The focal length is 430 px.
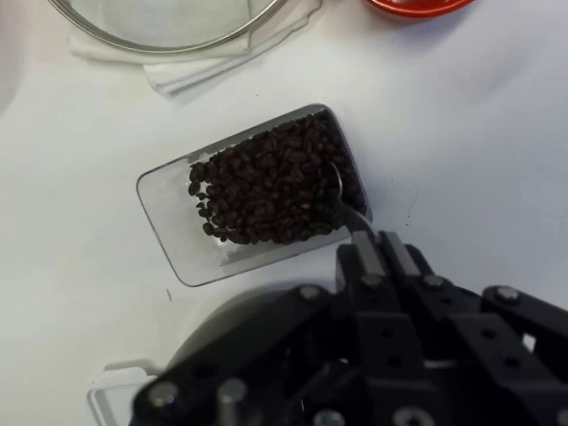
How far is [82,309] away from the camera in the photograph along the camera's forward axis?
0.428 metres

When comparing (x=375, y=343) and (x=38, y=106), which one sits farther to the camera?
(x=38, y=106)

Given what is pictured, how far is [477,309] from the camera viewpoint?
0.391ft

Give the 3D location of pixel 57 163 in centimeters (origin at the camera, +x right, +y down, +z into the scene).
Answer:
(-20.0, -4.4, 38.9)

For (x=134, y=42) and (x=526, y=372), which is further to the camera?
(x=134, y=42)

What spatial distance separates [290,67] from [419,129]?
0.347 ft

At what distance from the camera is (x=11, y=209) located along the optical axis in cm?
41.5

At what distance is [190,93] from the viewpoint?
1.124 ft

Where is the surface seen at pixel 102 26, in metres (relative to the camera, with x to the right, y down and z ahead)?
(-0.138, -0.142, 0.334)

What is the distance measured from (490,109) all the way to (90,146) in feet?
1.050

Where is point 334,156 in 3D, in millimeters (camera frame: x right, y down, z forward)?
(33, -37, 284)

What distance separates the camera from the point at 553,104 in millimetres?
289

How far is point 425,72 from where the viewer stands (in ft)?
0.991

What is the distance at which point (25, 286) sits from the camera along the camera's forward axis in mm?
436

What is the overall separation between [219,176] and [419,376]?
272 mm

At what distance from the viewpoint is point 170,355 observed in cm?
41.9

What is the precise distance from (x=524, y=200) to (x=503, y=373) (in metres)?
0.264

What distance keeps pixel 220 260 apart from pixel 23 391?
29.0 centimetres

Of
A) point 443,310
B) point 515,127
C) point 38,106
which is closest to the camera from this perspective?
point 443,310

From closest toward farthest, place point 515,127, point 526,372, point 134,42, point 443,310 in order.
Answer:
1. point 526,372
2. point 443,310
3. point 515,127
4. point 134,42

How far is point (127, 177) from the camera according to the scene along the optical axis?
0.377 m

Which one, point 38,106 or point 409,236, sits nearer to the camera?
point 409,236

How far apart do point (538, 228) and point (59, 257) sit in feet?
1.355
